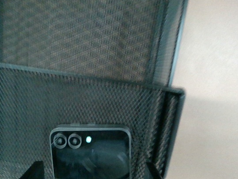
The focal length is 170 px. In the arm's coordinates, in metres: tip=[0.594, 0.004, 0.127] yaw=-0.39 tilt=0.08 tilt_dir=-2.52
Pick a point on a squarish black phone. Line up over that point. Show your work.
Squarish black phone: at (90, 167)
Spot straight below the gripper: (95, 166)
Gap right in the image ≈ -0.003 m
Gap up in the image ≈ 0.003 m
Image right, in the arm's axes = (cos(yaw), sin(yaw)) = (cos(-0.39), sin(-0.39)) = (0.925, -0.380)
Image up, in the arm's axes = (-sin(yaw), cos(yaw)) = (0.380, 0.925)
Move = gap right · image right + gap up · image up = -0.003 · (0.925, -0.380) + 0.003 · (0.380, 0.925) = (-0.002, 0.004) m
Goal = tip + move = (0.594, 0.004) + (-0.002, 0.004) = (0.592, 0.008) m
Length of the move = √((-0.002)² + 0.004²) = 0.004 m
Lined up before moving (within 0.02 m)? 0.004 < 0.02, so yes
